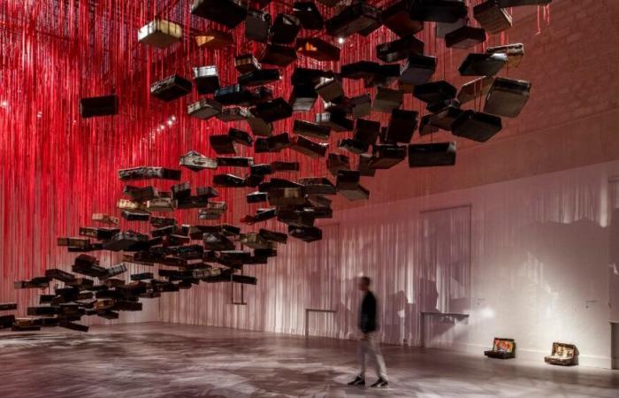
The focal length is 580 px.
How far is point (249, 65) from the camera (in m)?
6.496
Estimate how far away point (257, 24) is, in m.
5.785
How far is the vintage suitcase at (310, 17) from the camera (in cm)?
609.4
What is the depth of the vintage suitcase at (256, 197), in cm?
975.4
